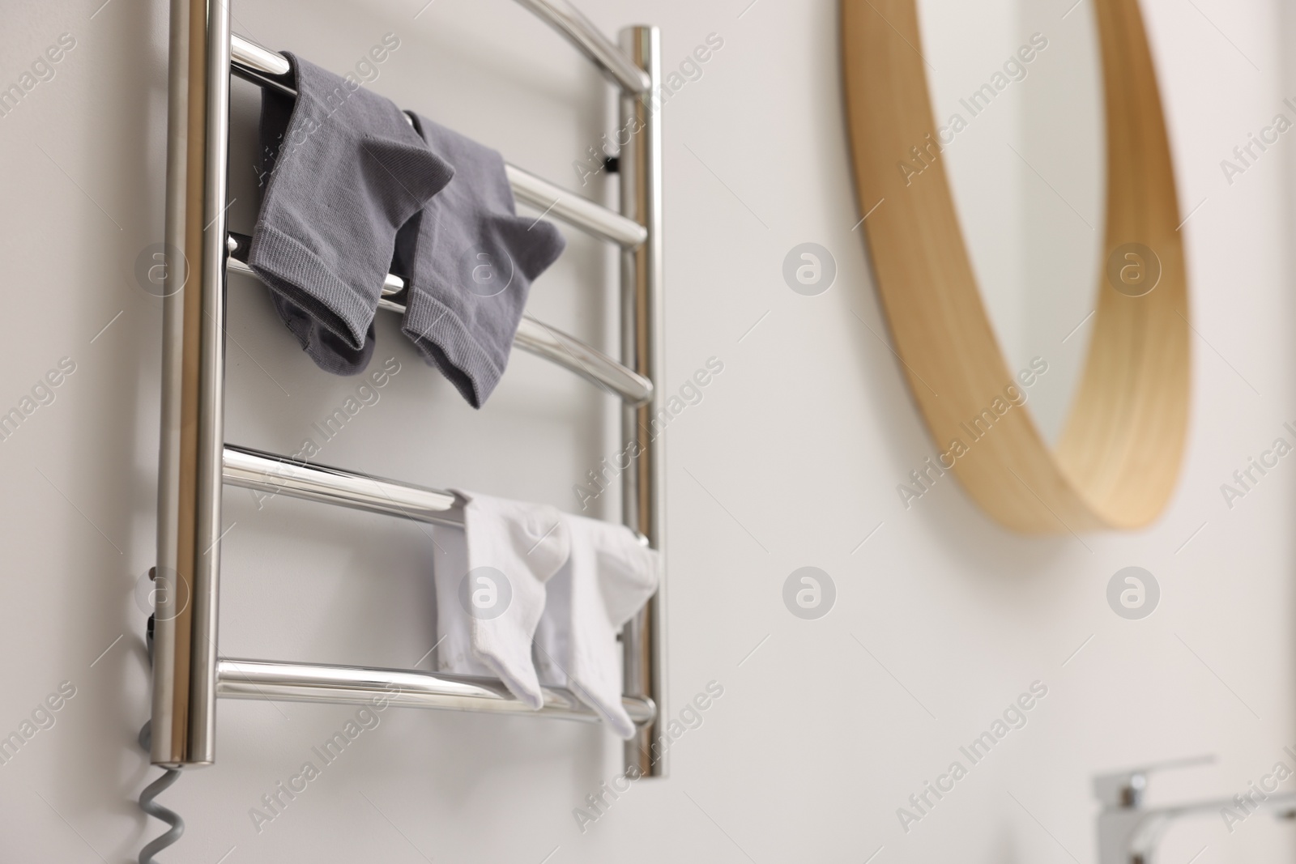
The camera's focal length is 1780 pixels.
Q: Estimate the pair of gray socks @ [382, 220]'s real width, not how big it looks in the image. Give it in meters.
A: 0.205 meters
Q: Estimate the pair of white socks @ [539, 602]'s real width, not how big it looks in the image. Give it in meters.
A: 0.146 meters
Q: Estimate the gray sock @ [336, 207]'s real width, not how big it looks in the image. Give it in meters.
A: 0.100 meters
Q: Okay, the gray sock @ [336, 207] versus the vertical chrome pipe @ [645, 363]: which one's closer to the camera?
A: The gray sock
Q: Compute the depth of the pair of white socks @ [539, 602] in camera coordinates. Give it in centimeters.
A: 113.4 centimeters
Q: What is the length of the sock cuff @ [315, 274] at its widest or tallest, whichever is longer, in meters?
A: 0.084 meters
